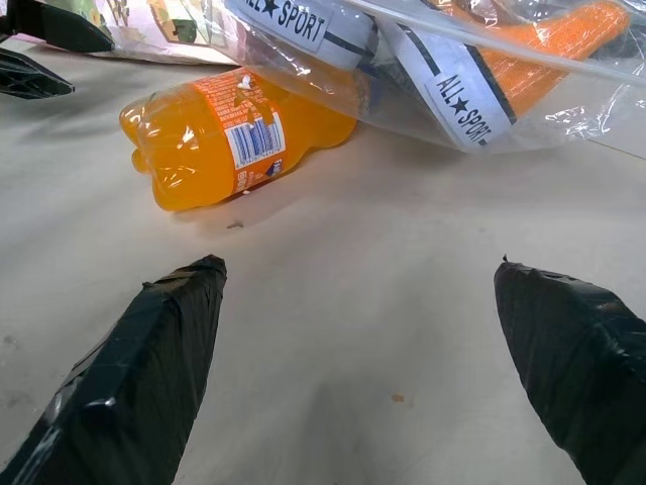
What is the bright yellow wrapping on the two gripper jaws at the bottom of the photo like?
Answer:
The wrapping on the jaws isn't yellow; it is black and shiny.
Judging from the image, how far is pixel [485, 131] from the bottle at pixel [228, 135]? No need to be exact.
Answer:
0.11 meters
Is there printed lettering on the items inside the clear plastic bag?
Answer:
Yes, there is.
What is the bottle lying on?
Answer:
The bottle is lying on its side on a pale, flat surface.
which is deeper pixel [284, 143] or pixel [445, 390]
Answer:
Pixel [284, 143]
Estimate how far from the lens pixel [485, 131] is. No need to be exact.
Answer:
0.17 meters
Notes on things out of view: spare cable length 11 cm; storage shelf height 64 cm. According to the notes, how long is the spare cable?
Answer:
11 cm
